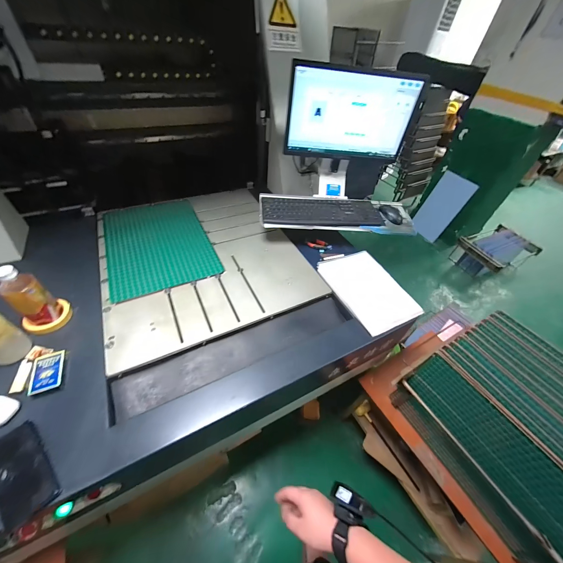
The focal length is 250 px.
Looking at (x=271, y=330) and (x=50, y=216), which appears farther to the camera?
(x=50, y=216)

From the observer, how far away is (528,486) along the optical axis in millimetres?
593

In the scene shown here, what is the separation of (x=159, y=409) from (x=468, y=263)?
8.631 ft

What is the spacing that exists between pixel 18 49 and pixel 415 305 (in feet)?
5.083

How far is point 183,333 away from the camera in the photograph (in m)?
0.665

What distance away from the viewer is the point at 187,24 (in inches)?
54.82

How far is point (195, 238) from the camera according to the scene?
941 mm

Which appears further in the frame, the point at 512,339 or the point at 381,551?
the point at 512,339

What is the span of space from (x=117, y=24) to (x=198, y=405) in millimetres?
2065

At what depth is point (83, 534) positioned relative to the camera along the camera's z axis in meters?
0.781

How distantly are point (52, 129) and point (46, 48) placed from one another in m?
0.259

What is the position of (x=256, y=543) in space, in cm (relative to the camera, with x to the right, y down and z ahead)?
(-10.1, 105.7, 100.1)

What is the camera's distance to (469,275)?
2290 millimetres

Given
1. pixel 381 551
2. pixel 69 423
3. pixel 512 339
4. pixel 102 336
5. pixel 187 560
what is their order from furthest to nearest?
pixel 187 560
pixel 512 339
pixel 102 336
pixel 69 423
pixel 381 551

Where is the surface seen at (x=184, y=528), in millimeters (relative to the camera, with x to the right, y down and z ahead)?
(-403, 1026, 1029)

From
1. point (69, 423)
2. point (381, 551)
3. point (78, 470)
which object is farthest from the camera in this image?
point (69, 423)

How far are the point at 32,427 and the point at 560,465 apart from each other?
43.37 inches

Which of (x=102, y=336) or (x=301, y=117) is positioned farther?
(x=301, y=117)

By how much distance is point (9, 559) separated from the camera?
50.5 centimetres

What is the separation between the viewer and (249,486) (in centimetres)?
112.7

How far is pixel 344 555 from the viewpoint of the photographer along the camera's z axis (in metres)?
0.362

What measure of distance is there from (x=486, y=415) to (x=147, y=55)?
1730 millimetres

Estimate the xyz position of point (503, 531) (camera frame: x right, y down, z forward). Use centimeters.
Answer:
(60.3, 68.0, 67.5)
